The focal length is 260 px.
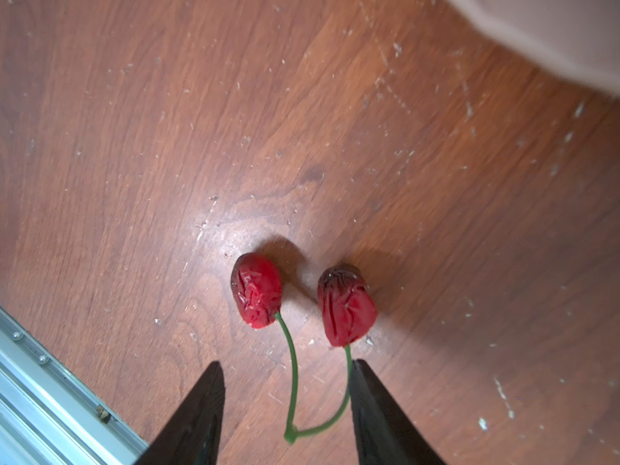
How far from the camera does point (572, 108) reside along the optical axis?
95 mm

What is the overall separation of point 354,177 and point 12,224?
233 mm

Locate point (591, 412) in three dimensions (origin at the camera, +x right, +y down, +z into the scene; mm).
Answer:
(109, 66, 114)

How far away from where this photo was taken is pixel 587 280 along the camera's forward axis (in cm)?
10.5

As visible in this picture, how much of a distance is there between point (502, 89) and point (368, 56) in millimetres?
49

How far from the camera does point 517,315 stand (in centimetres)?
11.2

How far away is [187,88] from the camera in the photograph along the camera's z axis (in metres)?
0.121

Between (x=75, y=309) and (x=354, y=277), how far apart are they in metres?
0.191

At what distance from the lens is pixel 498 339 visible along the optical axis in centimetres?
11.5

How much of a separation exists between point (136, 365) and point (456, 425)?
0.183 metres

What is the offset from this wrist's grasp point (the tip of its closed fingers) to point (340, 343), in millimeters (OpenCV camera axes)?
(21, -7, 11)

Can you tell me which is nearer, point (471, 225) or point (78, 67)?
point (471, 225)

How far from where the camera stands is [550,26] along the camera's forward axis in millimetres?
92

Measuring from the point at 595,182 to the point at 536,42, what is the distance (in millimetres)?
49

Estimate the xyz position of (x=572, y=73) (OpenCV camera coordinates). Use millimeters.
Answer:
(87, -50, 93)

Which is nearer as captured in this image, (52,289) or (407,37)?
(407,37)

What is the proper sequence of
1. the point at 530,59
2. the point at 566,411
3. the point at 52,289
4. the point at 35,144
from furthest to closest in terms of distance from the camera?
the point at 52,289, the point at 35,144, the point at 566,411, the point at 530,59

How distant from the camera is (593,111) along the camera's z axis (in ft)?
0.310

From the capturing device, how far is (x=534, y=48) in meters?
0.094

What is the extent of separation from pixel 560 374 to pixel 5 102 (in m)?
0.320

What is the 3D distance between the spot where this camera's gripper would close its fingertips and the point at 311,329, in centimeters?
3.8

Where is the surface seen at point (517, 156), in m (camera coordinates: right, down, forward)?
(0.075, -0.026, 0.101)

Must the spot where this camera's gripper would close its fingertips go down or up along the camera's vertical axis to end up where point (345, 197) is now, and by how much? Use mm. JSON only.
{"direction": "up", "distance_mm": 63}

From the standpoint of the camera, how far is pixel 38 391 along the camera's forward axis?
195mm

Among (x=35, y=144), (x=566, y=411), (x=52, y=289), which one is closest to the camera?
(x=566, y=411)

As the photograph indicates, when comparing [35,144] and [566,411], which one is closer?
[566,411]

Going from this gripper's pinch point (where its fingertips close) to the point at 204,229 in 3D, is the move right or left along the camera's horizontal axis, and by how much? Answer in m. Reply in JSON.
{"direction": "left", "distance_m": 0.047}
